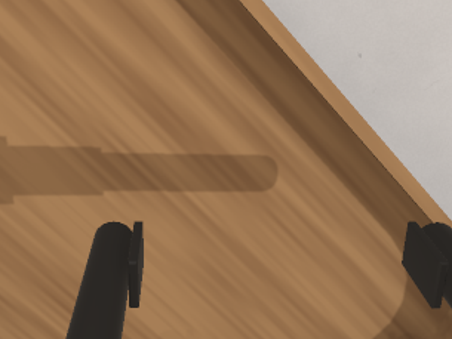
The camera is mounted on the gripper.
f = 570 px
Straight-line range from the fingertips to the tray at pixel column 54, row 110: 0.084 metres.
The off-center distance of the point at column 102, row 8 from the gripper centerline is 0.050 metres left.
Measured along the approach axis, the fingertips are short of the point at column 102, row 8 by 0.045 metres.
